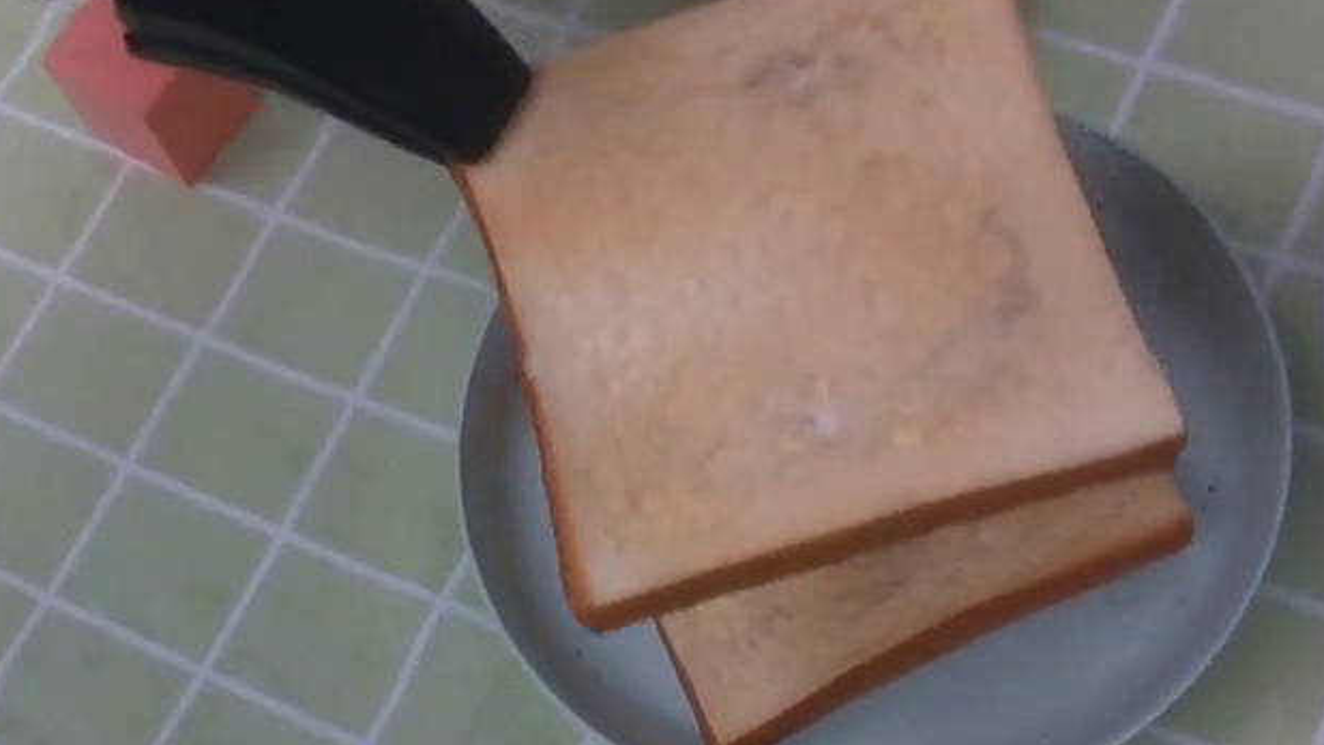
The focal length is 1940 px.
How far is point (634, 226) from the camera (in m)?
0.389
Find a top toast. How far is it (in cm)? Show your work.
Position in the image: (816, 303)
Edge pixels: (519, 348), (1075, 185)
Apparent size = sqrt((1075 - 519)**2 + (348 - 185)**2) = 579 px
Actual size ~ 11.2 cm
Depth = focal length * actual size / apparent size = 1940 * 11.2 / 579 = 37.5 cm
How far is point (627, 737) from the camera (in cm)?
43.2
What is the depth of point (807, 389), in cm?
37.6
